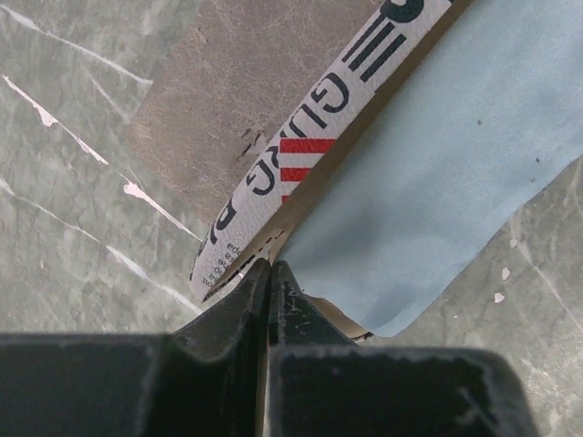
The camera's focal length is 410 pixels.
If you measured straight from the spot at pixel [83, 306] to the spot at pixel [50, 82] with a ruler, what would you get?
(A) 0.046 meters
(B) 0.027 meters
(C) 0.080 meters
(D) 0.136 meters
D

which is deeper the spot at pixel [50, 82] or the spot at pixel [153, 88]
(A) the spot at pixel [50, 82]
(B) the spot at pixel [153, 88]
A

What's the 3D distance the spot at pixel [382, 66] to the spot at pixel [275, 159]?
(A) 0.052 meters
(B) 0.037 meters
(C) 0.075 meters
B

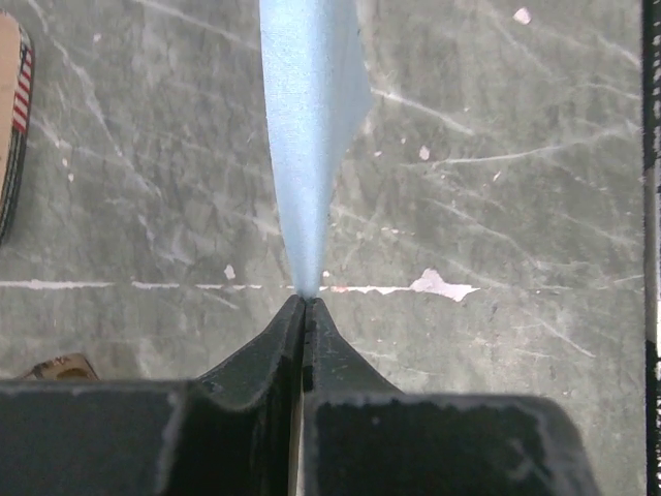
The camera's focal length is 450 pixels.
If you measured straight from the spot at pixel [646, 259] to the spot at pixel [512, 213] with a ruler, what would you get?
(A) 0.085 meters
(B) 0.257 meters
(C) 0.148 meters
A

What's the 3D distance the spot at pixel [511, 191] to the spot at pixel [264, 245]?
(A) 0.157 meters
(B) 0.309 meters
A

